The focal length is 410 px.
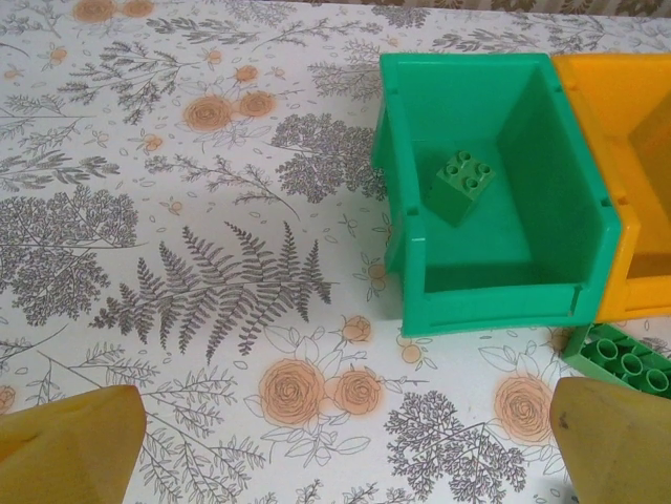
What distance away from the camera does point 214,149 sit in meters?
0.331

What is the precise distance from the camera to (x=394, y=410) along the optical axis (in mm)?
251

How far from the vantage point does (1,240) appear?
287mm

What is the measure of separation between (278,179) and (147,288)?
12.5cm

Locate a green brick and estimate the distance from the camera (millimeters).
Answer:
(461, 188), 276 millimeters

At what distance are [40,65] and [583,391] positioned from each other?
1.528ft

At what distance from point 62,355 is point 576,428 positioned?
11.15 inches

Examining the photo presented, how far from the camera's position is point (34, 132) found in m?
0.329

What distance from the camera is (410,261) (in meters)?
0.220

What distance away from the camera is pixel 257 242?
0.972 ft

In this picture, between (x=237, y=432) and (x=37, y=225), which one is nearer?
(x=237, y=432)

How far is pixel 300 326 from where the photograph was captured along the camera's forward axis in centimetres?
27.1

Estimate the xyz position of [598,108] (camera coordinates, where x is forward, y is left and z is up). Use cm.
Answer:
(32.0, -20.5, 11.4)

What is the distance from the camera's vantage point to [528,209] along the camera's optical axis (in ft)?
0.985

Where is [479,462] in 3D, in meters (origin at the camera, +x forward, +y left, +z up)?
(0.241, -0.084, -0.125)

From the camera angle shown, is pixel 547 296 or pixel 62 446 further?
pixel 547 296

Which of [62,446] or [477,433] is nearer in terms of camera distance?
[62,446]

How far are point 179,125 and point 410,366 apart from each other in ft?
0.870
